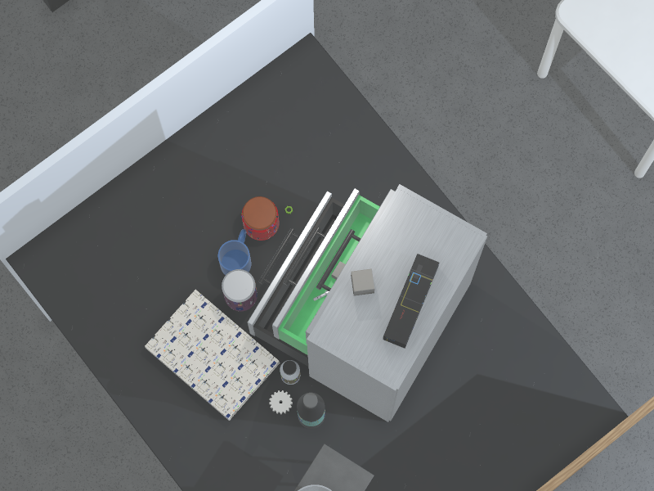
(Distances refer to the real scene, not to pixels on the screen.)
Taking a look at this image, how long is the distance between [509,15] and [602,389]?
136.0cm

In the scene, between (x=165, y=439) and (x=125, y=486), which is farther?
(x=125, y=486)

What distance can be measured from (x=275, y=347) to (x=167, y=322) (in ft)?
0.810

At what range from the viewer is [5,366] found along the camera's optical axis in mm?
4752

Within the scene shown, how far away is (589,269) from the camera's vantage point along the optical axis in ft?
15.776

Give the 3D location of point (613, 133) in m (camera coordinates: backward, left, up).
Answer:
(-4.895, -0.777, 0.303)

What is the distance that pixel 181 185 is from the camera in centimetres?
411.9

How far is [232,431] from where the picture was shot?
3.989 m

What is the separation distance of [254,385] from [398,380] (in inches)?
20.88

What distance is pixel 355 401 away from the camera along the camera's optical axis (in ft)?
13.061

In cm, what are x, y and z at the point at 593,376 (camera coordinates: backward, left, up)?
(-401.6, -59.2, -29.0)

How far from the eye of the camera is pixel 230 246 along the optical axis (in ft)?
13.268

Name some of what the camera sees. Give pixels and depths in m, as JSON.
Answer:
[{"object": "can", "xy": [239, 290], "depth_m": 3.950}, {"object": "bottle", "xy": [311, 410], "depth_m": 3.813}]

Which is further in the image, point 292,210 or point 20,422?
point 20,422

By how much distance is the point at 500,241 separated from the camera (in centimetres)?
482.7

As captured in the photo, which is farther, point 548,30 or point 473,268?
point 548,30

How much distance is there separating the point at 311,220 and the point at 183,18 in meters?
1.229

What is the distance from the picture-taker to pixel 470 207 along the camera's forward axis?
484.9cm
